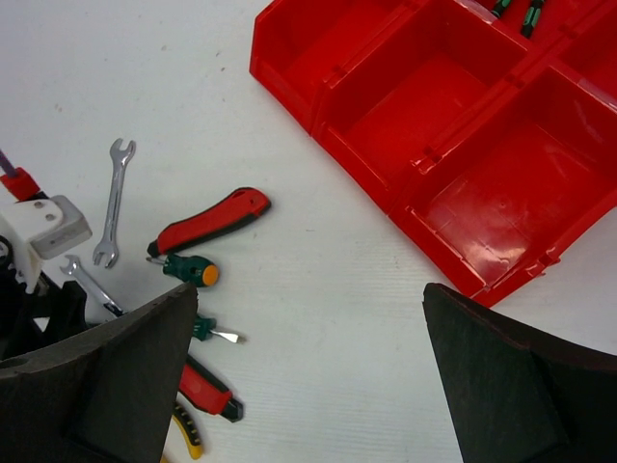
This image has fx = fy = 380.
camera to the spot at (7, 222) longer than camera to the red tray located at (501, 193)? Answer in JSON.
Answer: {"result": false}
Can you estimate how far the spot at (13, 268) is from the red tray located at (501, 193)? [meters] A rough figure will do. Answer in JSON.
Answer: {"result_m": 0.41}
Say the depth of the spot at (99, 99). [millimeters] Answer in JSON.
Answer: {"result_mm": 529}
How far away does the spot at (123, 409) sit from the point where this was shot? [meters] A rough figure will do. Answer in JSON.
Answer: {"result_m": 0.09}
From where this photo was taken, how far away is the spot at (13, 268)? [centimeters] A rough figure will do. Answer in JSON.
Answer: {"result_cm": 28}
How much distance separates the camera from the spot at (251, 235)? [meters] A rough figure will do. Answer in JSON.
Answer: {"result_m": 0.42}
